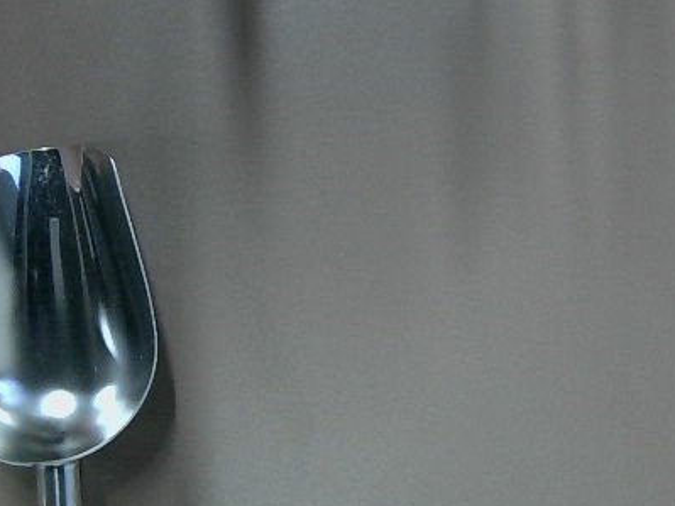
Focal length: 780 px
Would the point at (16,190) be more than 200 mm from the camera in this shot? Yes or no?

yes

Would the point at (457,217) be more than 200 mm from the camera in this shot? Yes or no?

yes

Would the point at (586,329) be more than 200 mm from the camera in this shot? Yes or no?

yes

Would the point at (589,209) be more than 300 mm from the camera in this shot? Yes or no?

yes

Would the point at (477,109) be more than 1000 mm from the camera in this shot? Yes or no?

no

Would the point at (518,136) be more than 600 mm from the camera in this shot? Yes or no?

no

